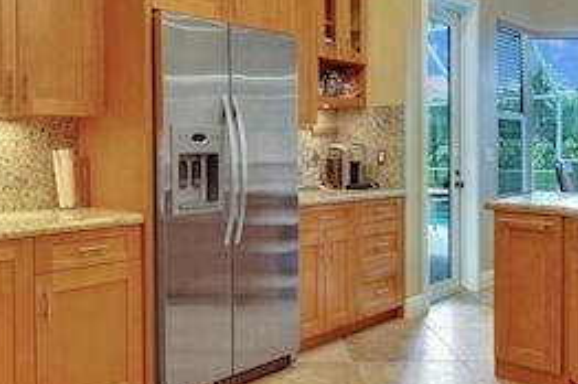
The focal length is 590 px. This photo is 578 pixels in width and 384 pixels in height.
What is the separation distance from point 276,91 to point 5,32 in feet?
4.50

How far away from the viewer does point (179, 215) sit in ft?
8.90

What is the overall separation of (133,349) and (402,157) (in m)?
2.34

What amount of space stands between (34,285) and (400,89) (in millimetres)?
2833

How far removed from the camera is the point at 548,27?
574 centimetres

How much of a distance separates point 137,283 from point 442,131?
3.01 meters

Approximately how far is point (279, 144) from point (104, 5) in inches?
44.6

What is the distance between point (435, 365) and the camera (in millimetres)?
3428

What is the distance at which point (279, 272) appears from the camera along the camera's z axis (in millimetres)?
3219

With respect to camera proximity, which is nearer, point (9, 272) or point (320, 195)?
point (9, 272)

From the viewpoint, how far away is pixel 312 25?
3903 millimetres

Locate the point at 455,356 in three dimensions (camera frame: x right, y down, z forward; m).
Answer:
(0.95, 0.95, 3.57)

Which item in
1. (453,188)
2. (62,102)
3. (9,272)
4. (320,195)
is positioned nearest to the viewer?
(9,272)

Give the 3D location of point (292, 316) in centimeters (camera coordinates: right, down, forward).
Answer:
(0, 68, 332)

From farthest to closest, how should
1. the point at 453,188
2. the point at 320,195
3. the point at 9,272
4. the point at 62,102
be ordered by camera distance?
the point at 453,188 → the point at 320,195 → the point at 62,102 → the point at 9,272

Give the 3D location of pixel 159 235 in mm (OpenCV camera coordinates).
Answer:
(-597, 191, 2659)

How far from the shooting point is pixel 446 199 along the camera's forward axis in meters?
4.89

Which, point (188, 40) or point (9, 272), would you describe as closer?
point (9, 272)

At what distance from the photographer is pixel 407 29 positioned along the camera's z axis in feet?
13.6

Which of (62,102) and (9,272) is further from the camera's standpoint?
(62,102)

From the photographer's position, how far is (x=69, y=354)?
2.42 m

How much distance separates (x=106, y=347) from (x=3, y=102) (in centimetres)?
115

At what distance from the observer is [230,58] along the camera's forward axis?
290 centimetres
